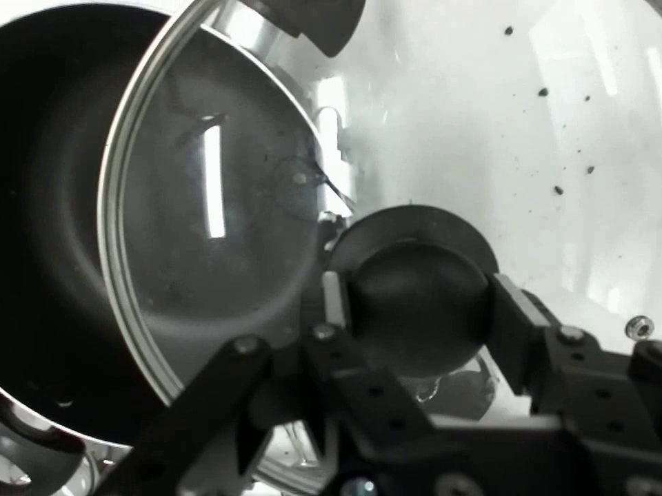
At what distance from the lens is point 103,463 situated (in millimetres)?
425

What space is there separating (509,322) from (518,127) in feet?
0.713

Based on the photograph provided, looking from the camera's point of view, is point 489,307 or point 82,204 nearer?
point 489,307

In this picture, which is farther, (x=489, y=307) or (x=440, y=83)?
(x=440, y=83)

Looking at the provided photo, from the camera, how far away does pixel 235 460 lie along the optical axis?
100mm

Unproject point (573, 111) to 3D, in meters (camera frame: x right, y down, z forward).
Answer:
(0.152, -0.086, 0.321)

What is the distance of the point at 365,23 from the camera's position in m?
0.318

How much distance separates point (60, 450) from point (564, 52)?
41.0cm

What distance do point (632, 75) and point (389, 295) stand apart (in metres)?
0.259

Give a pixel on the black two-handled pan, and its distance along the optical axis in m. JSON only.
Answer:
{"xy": [14, 207], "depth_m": 0.357}

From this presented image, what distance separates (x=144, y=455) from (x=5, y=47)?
0.270m

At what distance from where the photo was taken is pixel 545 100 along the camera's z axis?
32.1 centimetres

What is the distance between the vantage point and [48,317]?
35.9 centimetres

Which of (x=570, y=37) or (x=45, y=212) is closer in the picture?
(x=570, y=37)

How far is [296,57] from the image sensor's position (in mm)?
327

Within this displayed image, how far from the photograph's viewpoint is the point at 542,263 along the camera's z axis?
1.150 feet

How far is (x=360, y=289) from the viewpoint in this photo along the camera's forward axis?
153 mm

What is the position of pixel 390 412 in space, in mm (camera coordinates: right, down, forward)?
(11, 30, 92)
